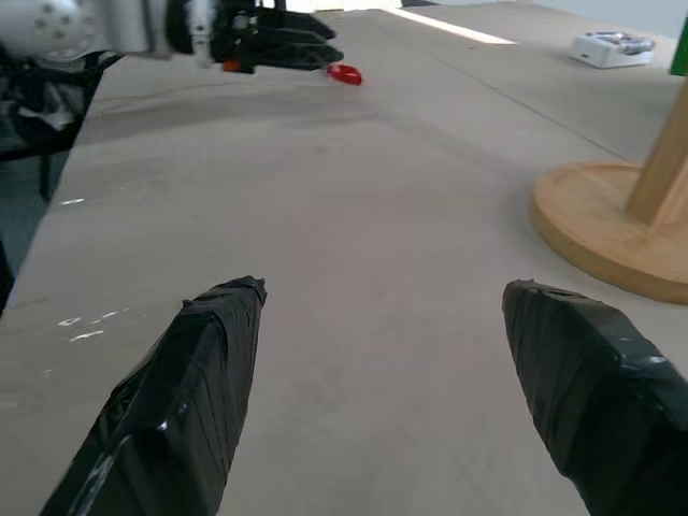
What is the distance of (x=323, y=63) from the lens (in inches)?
14.34

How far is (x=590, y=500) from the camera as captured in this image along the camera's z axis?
6.8cm

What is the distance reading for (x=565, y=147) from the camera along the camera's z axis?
32.0 centimetres

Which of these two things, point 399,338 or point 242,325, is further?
point 399,338

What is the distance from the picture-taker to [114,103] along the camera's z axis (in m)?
0.37

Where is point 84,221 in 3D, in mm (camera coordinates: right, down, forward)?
(-144, -20, 240)

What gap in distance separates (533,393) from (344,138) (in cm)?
27.1

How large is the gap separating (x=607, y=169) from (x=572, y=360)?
0.25 metres

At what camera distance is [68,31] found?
0.28 meters

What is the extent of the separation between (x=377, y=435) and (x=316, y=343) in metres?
0.05

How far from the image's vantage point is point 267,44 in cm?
33.0

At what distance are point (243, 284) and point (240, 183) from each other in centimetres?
18.9

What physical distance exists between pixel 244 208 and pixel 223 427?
0.19 m

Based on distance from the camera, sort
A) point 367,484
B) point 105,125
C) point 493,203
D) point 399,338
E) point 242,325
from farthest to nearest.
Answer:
point 105,125 > point 493,203 > point 399,338 > point 367,484 > point 242,325

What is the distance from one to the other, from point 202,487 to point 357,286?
0.458 feet

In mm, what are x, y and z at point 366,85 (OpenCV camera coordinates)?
(28, -171, 425)

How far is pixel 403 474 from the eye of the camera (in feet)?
0.43

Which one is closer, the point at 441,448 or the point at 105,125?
the point at 441,448

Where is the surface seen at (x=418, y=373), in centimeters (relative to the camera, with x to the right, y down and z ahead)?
(3.0, 4.4, 16.1)

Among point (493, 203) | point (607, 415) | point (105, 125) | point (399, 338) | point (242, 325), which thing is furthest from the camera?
point (105, 125)

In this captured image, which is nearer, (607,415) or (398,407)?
(607,415)

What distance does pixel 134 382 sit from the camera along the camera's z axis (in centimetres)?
6.2

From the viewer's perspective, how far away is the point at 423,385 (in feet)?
0.51
